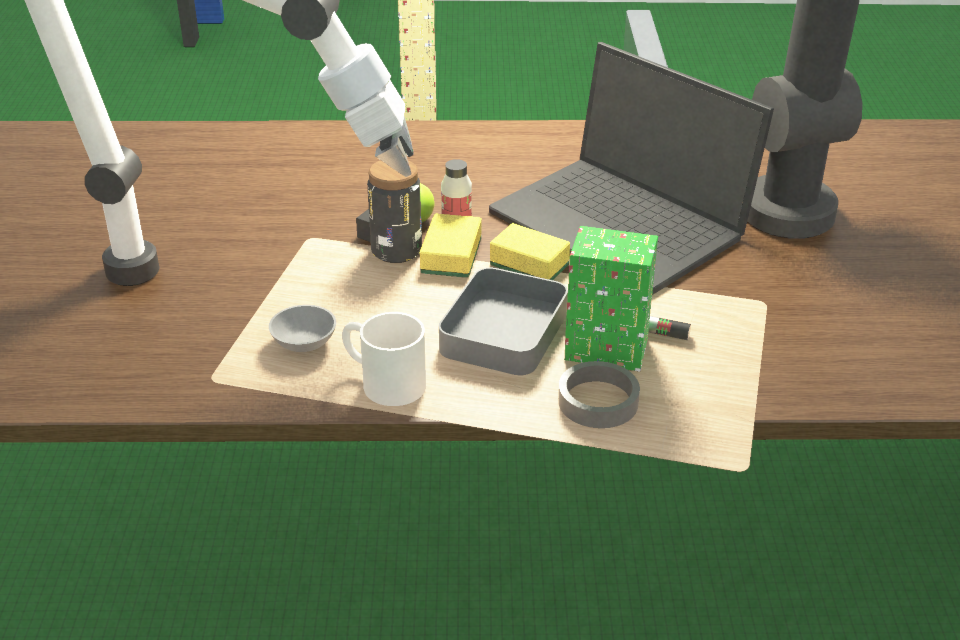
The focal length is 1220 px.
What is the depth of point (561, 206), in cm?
175.4
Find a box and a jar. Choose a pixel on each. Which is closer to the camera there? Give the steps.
Box: pixel (609, 296), depth ≈ 141.1 cm
Jar: pixel (394, 213), depth ≈ 160.2 cm
Depths: 141.1 < 160.2
Closer: box
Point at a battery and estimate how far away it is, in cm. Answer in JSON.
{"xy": [669, 328], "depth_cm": 150.7}
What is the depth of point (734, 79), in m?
3.576
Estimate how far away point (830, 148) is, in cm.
192.4
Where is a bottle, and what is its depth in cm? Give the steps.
Position in the image: (456, 189)
Edge pixels: (456, 159), (456, 214)
Apparent size = 214 − 159 = 55 px
Real size ≈ 7.6 cm
Depth = focal length × real size ÷ apparent size = 1220 × 7.6 ÷ 55 = 168.6 cm
